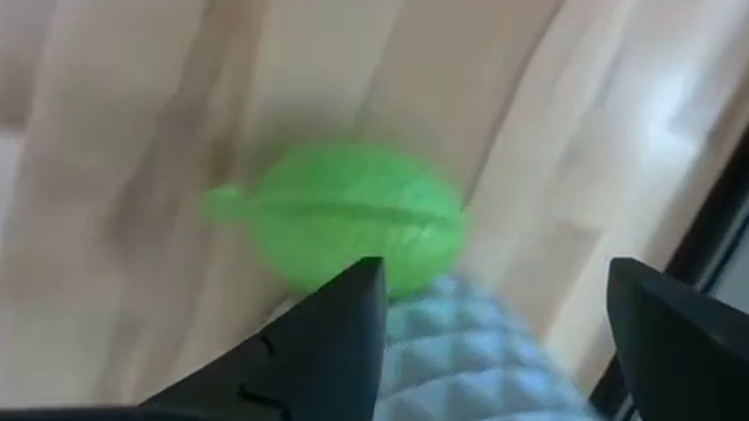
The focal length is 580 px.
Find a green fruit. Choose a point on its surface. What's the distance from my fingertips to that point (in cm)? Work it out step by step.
Where the fingertips would meet: at (513, 282), depth ≈ 10.9 cm
Green fruit: at (350, 202), depth ≈ 16.6 cm
Forward = object depth − fingertip depth = 16.6 − 10.9 = 5.7 cm
Right of the fingertips ≈ -4.1 cm
Down from the fingertips ≈ -1.3 cm
Total distance = √(forward² + right² + down²) = √(5.7² + (-4.1)² + (-1.3)²) = 7.1 cm
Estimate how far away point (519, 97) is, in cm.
22.4
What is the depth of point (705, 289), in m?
0.295
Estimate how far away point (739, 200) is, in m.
0.282
